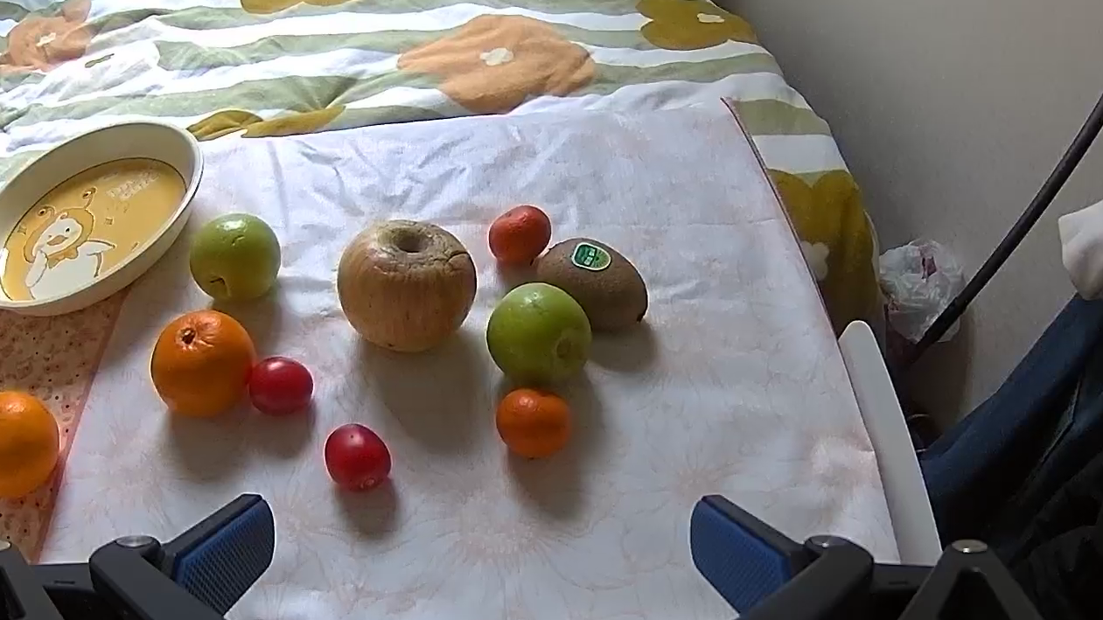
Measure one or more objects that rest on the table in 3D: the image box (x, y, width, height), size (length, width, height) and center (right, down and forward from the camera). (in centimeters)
- red tomato: [325, 424, 67, 67], [2.9, 2.7, 2.1], [-9.0, 7.3, 29.5] cm
- orange fruit: [496, 388, 75, 70], [3.4, 2.6, 2.7], [-0.8, 5.8, 31.3] cm
- orange fruit: [150, 310, 106, 107], [5.3, 4.5, 4.2], [-17.9, 3.1, 30.6] cm
- large brown apple: [338, 219, 139, 133], [6.7, 5.9, 6.0], [-7.5, -0.7, 33.9] cm
- green fruit: [486, 282, 105, 103], [4.8, 4.1, 4.4], [-0.8, 1.9, 33.6] cm
- red tomato: [248, 356, 66, 59], [3.2, 2.4, 2.3], [-13.7, 4.2, 31.5] cm
- green fruit: [189, 213, 92, 88], [5.4, 3.6, 4.9], [-18.2, -2.6, 35.1] cm
- orange fruit: [488, 206, 63, 60], [3.3, 2.6, 3.0], [-1.9, -4.1, 39.5] cm

